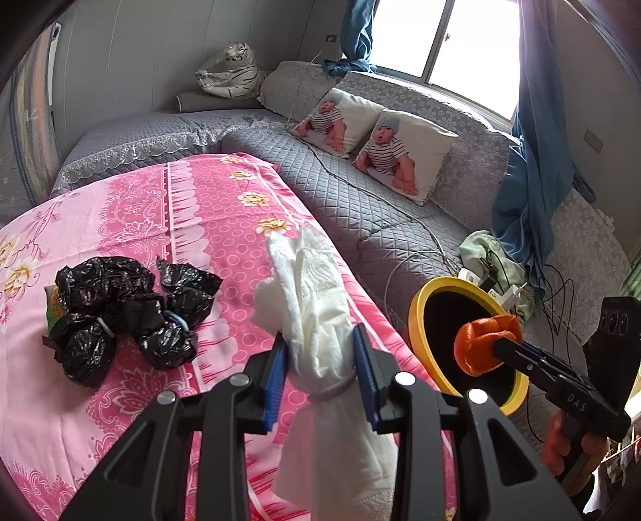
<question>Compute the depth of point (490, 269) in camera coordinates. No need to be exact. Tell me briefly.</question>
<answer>Around 21 inches.</answer>
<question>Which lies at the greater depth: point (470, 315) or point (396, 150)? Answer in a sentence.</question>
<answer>Point (396, 150) sits farther back.</answer>
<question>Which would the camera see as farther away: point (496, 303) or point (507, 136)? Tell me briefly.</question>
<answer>Point (507, 136), I'd say.</answer>
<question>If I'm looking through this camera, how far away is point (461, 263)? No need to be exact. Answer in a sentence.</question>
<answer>The camera is 27 inches from point (461, 263).</answer>
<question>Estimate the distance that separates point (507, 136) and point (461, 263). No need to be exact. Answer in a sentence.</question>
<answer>It comes to 29 inches.</answer>
